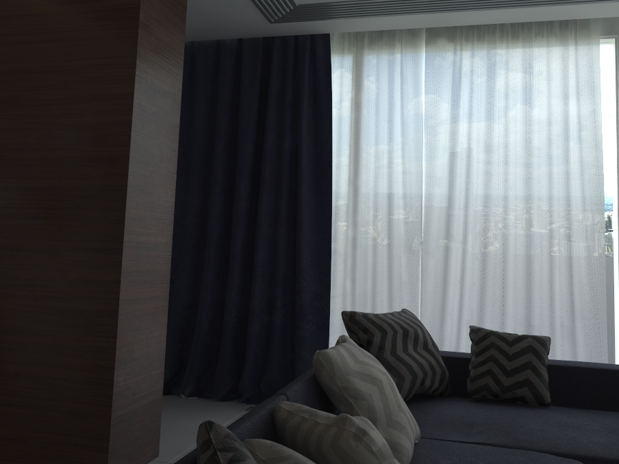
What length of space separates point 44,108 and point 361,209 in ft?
6.95

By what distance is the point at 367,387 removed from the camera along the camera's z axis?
2.08m

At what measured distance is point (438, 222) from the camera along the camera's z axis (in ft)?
13.2

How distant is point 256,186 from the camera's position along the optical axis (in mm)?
4299

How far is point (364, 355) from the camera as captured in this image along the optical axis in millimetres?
2254

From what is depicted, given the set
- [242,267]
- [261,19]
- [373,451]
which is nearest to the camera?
[373,451]

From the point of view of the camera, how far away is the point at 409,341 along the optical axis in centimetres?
308

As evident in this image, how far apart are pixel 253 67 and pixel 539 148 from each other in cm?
204

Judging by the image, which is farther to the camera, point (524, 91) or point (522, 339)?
point (524, 91)

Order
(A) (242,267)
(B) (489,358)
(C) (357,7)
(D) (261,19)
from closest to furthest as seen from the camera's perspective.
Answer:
(B) (489,358) < (C) (357,7) < (D) (261,19) < (A) (242,267)

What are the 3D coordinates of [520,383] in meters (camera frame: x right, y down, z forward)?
(1.03, 0.74, 3.02)

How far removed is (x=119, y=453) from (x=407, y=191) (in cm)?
235

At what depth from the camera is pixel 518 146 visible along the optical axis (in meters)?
3.92

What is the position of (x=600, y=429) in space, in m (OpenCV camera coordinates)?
(1.22, 0.83, 2.61)

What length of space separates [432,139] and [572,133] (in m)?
0.88

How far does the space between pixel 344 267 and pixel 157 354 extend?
5.17ft

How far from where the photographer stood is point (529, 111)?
3830mm

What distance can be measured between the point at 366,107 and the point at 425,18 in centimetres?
72

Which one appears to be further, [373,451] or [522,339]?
[522,339]

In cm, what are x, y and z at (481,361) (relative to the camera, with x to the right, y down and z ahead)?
(88, 66, 314)

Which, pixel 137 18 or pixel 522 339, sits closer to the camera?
pixel 137 18

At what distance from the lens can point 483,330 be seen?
3.27 metres

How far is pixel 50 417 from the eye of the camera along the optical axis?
2.69m
